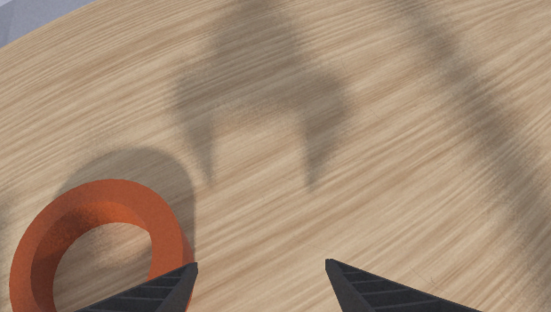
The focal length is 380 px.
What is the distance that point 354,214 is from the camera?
0.690 ft

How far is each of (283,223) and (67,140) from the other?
19.0 centimetres

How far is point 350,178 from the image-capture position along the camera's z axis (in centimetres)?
22.7

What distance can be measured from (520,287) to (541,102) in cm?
17.4

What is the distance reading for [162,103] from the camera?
0.287 m

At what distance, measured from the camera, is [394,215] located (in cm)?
20.8

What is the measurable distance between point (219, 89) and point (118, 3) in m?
0.258

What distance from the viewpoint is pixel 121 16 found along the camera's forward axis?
0.403 m

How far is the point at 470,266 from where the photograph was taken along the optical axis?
18.2 cm

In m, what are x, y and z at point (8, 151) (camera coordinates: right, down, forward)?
(-0.232, -0.005, 0.269)

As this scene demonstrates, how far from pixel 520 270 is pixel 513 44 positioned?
0.247 meters

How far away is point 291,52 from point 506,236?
0.730 feet

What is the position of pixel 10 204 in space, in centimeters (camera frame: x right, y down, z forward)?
(-19.9, 3.6, 23.1)

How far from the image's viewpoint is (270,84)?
0.290 metres

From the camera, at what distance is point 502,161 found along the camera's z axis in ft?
0.741

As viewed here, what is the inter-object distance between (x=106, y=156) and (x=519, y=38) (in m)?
0.405

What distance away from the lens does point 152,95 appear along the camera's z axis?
295mm

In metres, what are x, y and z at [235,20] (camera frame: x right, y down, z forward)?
(-0.041, -0.139, 0.364)
